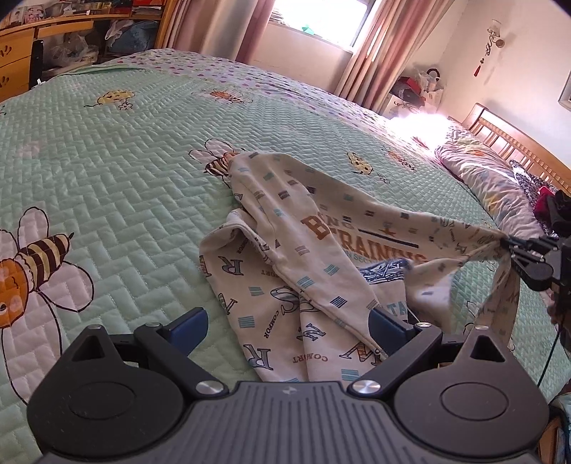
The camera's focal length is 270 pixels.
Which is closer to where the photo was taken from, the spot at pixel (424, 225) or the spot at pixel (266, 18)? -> spot at pixel (424, 225)
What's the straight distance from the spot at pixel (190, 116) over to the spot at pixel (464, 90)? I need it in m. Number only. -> 2.42
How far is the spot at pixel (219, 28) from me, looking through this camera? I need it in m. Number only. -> 1.57
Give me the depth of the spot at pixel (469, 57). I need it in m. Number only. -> 1.54
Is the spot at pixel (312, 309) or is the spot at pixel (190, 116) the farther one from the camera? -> spot at pixel (190, 116)
